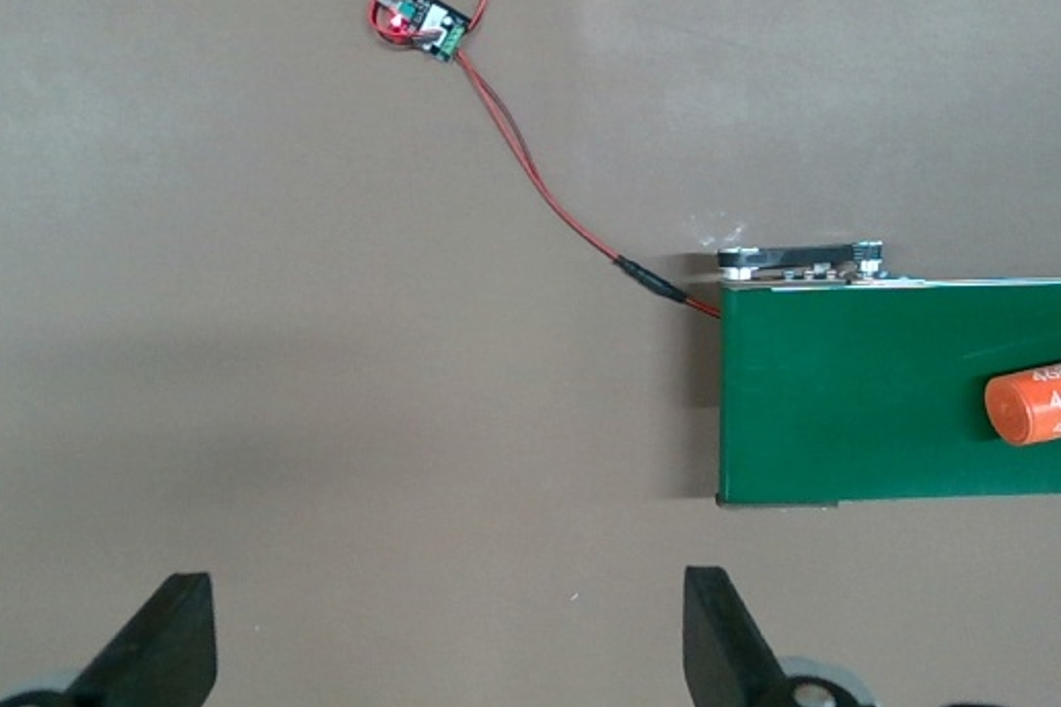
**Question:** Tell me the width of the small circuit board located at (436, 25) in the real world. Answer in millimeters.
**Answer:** 36

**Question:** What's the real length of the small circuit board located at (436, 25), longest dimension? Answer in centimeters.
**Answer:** 5.0

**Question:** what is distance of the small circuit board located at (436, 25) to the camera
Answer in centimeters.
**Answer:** 55.9

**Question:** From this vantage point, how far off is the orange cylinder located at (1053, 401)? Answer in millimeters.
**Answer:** 504

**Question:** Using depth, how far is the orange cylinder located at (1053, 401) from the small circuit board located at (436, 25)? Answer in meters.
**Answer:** 0.477

